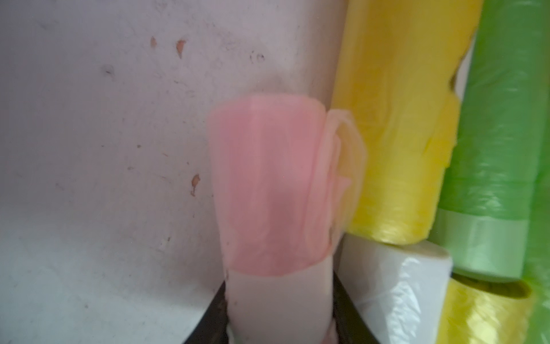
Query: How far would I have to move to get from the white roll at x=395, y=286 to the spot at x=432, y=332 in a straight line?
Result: ~0.029 m
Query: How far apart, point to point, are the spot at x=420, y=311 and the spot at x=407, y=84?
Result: I'd say 0.087 m.
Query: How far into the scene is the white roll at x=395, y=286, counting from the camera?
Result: That's 0.080 m.
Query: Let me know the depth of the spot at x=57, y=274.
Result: 0.092 m.
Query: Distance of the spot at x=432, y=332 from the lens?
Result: 0.084 m from the camera.
